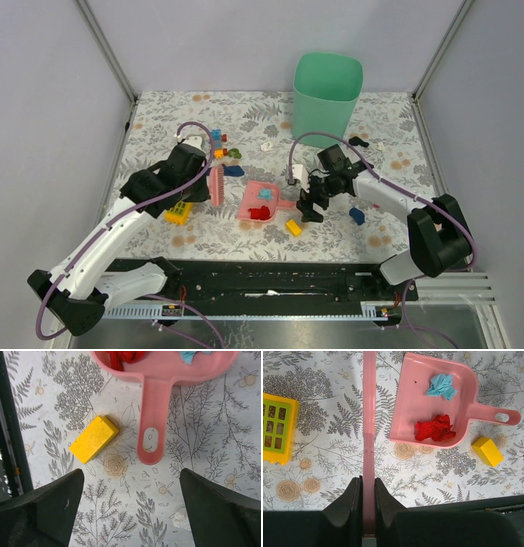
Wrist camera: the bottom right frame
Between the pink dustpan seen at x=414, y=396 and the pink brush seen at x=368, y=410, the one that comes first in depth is the pink brush.
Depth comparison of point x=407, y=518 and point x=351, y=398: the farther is point x=351, y=398.
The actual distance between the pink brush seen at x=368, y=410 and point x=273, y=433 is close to 219 mm.
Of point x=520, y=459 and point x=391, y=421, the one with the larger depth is point x=520, y=459.
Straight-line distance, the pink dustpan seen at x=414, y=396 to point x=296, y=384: 195 mm.
